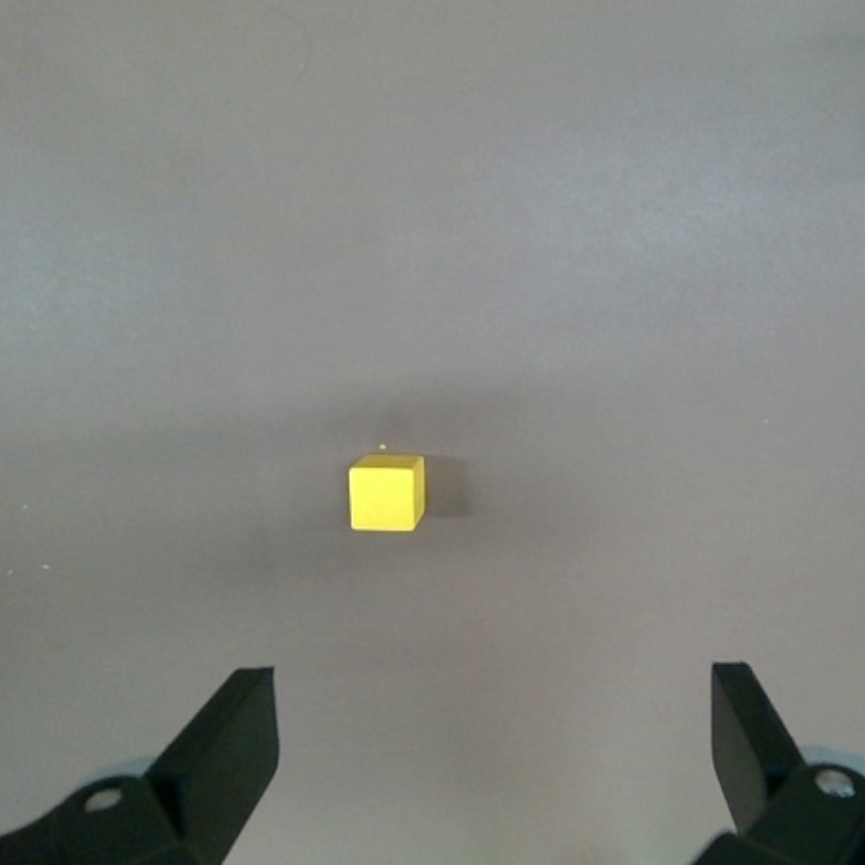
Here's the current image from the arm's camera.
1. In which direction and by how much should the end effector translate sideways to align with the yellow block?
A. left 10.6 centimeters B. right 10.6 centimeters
A. left 10.6 centimeters
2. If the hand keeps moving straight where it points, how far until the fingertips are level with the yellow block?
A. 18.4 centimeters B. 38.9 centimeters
B. 38.9 centimeters
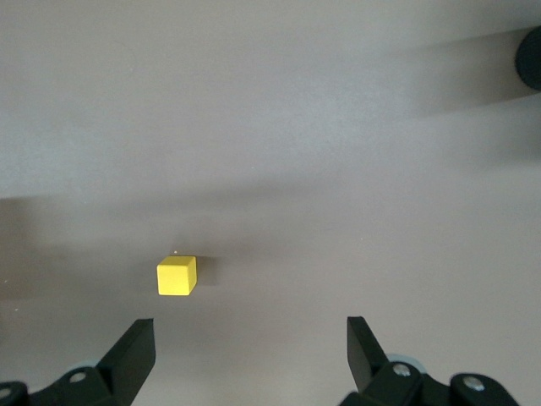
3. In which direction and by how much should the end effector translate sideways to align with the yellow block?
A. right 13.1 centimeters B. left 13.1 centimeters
B. left 13.1 centimeters
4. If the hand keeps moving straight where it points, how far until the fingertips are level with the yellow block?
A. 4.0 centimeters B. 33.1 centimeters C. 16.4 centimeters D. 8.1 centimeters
B. 33.1 centimeters
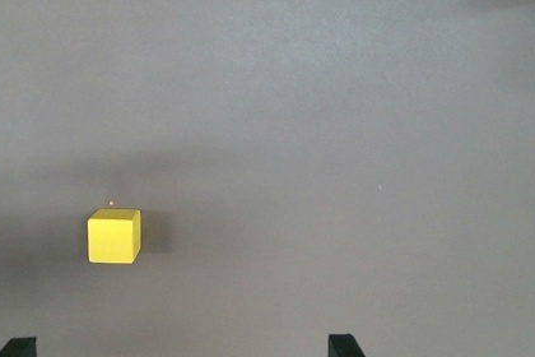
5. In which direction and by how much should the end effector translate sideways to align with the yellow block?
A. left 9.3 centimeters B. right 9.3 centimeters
A. left 9.3 centimeters
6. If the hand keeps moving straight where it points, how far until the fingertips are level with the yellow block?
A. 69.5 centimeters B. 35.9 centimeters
B. 35.9 centimeters
